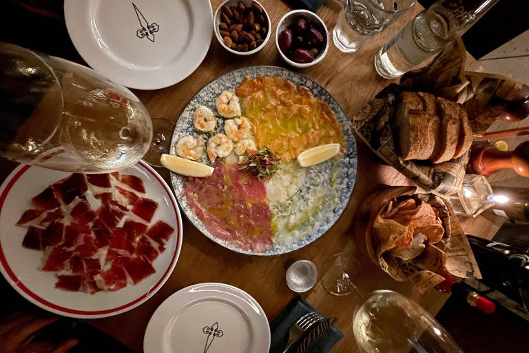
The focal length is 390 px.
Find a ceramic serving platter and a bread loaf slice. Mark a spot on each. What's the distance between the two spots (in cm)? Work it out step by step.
Ceramic serving platter: pixel (315, 175), depth ≈ 63.0 cm
Bread loaf slice: pixel (416, 125), depth ≈ 52.2 cm
Gap across the image ≈ 14.0 cm
Depth gap = 63.0 - 52.2 = 10.8 cm
Total distance = sqrt(gap across the image^2 + depth gap^2) = sqrt(14.0^2 + 10.8^2) = 17.7 cm
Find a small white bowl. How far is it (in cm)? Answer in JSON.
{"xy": [310, 18], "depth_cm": 60.8}
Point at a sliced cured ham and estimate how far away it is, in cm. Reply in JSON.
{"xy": [95, 232], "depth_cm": 57.2}
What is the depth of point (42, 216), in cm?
55.2
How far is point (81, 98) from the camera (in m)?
0.429
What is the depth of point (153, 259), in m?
0.577
